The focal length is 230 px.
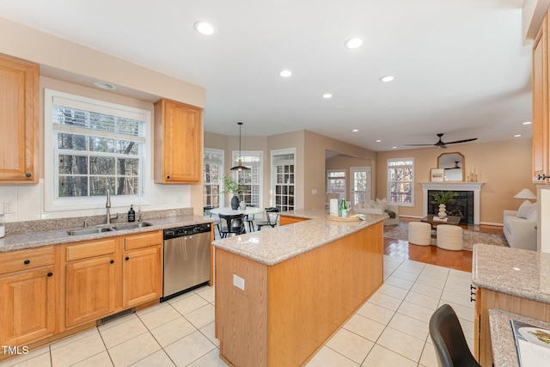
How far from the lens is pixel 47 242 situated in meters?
1.95

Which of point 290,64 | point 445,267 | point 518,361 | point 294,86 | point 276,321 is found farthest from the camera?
point 445,267

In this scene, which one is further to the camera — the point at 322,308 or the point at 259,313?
the point at 322,308

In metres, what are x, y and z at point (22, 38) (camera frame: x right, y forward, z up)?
(-2.22, 2.04, 1.28)

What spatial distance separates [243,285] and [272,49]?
7.33 ft

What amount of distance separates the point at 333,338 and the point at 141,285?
2032 millimetres

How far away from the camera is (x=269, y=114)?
4625 millimetres

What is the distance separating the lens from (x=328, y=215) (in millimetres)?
2965

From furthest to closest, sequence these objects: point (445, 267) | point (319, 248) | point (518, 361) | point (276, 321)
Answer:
1. point (445, 267)
2. point (319, 248)
3. point (276, 321)
4. point (518, 361)

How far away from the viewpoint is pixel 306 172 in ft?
19.0

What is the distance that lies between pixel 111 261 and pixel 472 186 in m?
10.0

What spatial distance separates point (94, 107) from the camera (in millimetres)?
2686

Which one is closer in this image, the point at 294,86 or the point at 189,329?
the point at 189,329

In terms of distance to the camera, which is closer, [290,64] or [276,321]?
[276,321]

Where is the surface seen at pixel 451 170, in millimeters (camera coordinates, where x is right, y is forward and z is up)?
(6321, 8289, 461)

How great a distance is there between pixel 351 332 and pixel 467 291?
6.48ft

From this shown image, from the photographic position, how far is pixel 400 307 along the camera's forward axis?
2672 mm

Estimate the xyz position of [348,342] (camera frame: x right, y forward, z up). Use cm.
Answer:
(66, 208, -143)

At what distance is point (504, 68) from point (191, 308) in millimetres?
4572

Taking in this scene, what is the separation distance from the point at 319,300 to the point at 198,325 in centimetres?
126

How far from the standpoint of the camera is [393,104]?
3973mm

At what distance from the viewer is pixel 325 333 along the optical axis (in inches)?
80.5

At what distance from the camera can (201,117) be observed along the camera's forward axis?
335 centimetres
